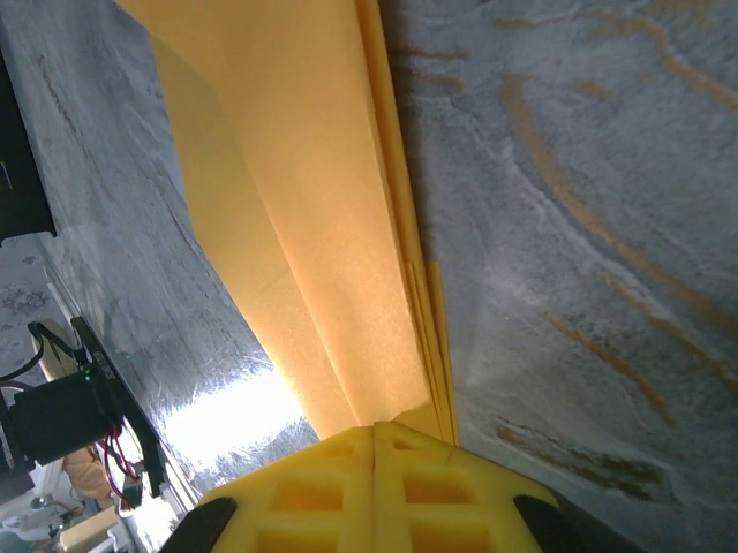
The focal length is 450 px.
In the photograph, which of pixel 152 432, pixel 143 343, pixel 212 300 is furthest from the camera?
pixel 152 432

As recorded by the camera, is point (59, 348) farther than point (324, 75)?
Yes

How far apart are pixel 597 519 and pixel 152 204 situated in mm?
168

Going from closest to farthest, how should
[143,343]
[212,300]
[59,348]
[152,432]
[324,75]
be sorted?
[324,75]
[212,300]
[143,343]
[152,432]
[59,348]

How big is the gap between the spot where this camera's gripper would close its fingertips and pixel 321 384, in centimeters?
2.1

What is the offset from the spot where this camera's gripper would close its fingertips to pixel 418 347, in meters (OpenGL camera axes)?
(0.007, 0.024, 0.018)

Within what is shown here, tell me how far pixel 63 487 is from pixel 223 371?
1241 mm

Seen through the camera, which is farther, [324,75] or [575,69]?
[324,75]

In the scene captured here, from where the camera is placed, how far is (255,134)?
95mm

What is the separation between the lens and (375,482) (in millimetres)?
68

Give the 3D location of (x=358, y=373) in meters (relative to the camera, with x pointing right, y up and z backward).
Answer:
(-0.003, -0.020, -0.091)

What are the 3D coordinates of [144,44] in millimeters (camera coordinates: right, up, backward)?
(-67, 69, -132)

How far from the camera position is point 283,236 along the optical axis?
0.099m

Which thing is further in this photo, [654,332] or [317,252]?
[317,252]

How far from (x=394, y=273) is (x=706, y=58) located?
47mm

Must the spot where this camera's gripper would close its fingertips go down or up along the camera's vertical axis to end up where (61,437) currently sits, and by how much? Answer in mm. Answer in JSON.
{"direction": "down", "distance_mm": 91}

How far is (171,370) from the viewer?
0.220 meters

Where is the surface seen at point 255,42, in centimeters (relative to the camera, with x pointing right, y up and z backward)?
(-2.2, 4.5, -8.5)

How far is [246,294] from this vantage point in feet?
0.410

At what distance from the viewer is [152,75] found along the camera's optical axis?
13.4 cm

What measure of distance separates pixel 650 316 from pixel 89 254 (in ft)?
1.119

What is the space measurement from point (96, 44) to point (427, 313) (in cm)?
17.3

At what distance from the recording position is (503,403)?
68 millimetres

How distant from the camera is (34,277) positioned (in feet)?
1.926

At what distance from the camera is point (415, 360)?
3.03 inches

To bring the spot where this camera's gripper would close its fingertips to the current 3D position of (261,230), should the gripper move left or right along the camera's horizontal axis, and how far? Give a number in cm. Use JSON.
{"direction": "left", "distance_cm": 2.7}

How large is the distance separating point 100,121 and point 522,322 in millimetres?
202
